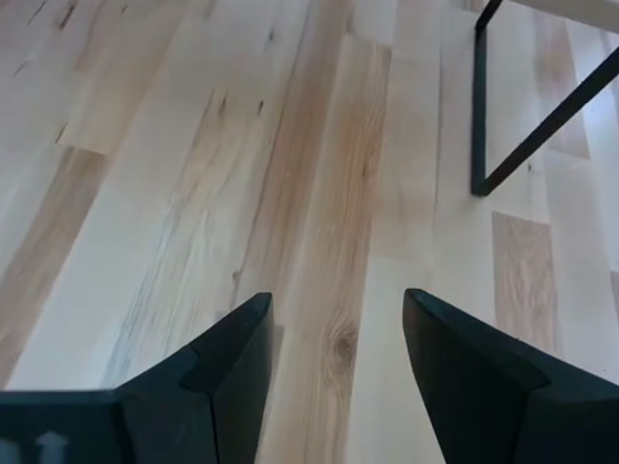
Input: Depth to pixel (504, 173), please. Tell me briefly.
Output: Roughly 0.283 metres from the viewpoint.
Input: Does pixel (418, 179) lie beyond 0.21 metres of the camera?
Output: Yes
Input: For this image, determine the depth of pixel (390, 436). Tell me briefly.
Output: Maybe 0.223 metres.
